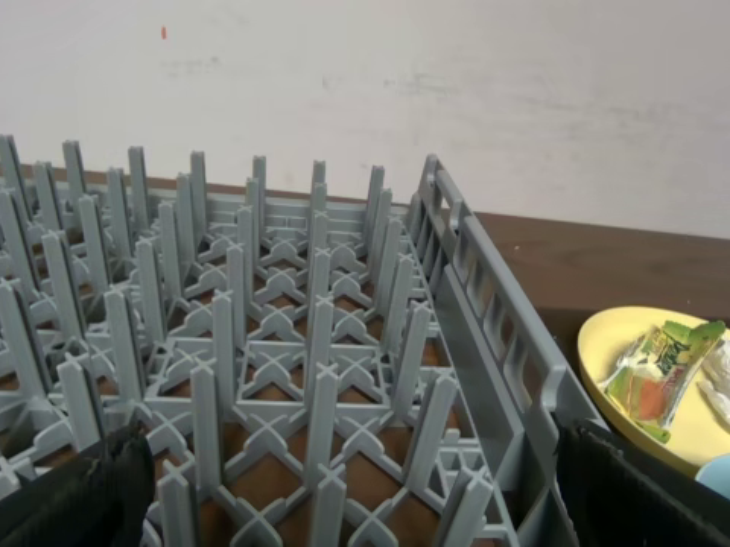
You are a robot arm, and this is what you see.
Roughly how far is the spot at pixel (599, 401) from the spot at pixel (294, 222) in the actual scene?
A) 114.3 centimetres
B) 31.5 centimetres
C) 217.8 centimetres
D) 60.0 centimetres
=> B)
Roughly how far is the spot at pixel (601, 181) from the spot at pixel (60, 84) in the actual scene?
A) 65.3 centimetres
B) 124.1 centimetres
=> A)
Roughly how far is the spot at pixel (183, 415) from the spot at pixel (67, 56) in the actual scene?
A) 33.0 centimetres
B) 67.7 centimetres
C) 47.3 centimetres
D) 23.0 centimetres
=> C)
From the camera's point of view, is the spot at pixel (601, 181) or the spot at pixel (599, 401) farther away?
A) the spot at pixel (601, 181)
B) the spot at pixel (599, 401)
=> A)
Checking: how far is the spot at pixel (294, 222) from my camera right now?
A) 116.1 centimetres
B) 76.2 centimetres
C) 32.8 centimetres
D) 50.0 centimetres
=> D)
